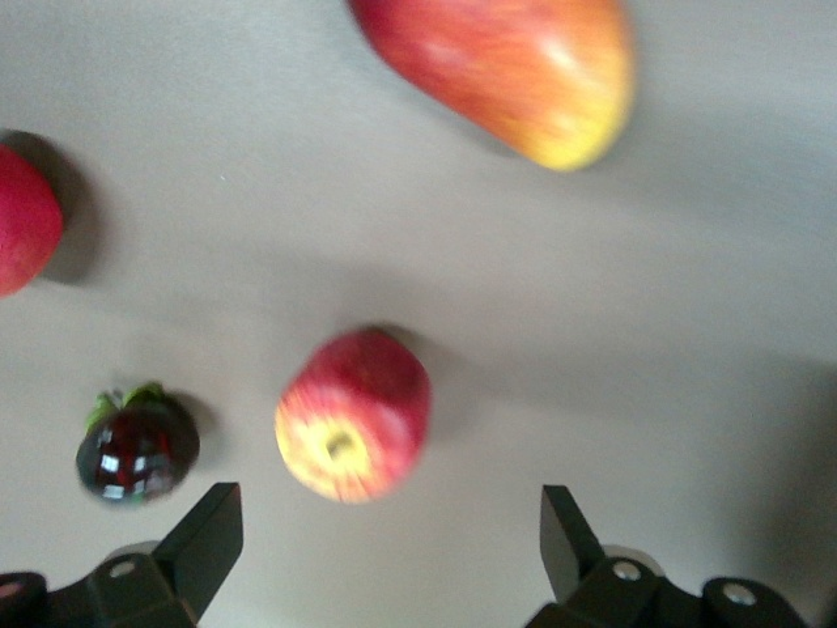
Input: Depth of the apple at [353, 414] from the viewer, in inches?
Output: 8.2
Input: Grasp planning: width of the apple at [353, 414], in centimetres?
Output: 6.3
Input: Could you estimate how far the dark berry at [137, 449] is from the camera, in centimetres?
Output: 26.7
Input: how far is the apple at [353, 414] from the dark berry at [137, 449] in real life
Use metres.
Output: 0.139
